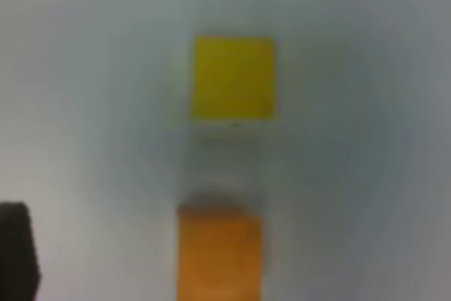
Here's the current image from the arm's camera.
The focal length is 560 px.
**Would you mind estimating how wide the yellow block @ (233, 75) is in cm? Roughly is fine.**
Somewhere near 4 centimetres.

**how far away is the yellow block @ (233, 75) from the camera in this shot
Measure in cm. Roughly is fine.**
That's 27 centimetres.

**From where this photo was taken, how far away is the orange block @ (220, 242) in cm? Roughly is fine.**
The depth is 26 centimetres.

